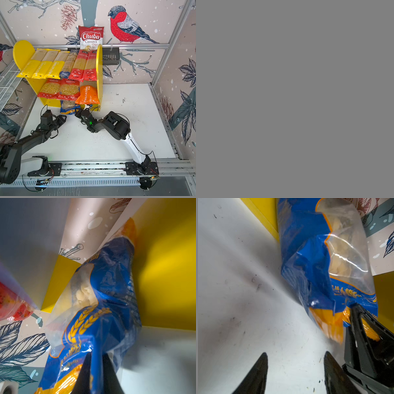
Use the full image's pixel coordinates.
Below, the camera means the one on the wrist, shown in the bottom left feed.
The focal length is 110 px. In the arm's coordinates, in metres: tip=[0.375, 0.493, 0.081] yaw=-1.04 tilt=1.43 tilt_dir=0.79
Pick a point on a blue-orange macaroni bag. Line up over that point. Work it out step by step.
Blue-orange macaroni bag: pixel (110, 299)
Where the gripper would land: (149, 367)
Offset right in the image ≈ 0.023 m, ignoring height (the point only appears left of the landing spot because of the viewpoint)
Offset up in the image ≈ 0.048 m
Image right, in the arm's axes = (cos(yaw), sin(yaw)) = (cos(-1.04), sin(-1.04)) = (0.506, -0.862)
Image up, in the arm's axes = (-sin(yaw), cos(yaw)) = (0.862, 0.506)
Move = offset right · image right + offset up · image up = 0.023 · (0.506, -0.862) + 0.048 · (0.862, 0.506) = (0.053, 0.004) m
New position = tip + move = (0.375, 0.493) + (0.053, 0.004) = (0.428, 0.497) m
Length of the move = √(0.053² + 0.004²) = 0.053 m
Lined up before the move (within 0.02 m)? 0.053 ≥ 0.02, so no
